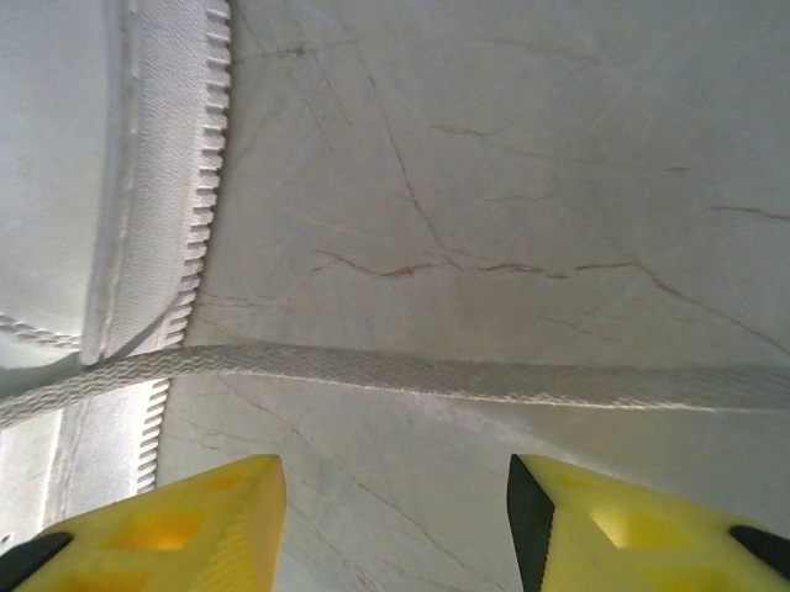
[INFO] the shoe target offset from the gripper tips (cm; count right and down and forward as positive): -6, -7, 4
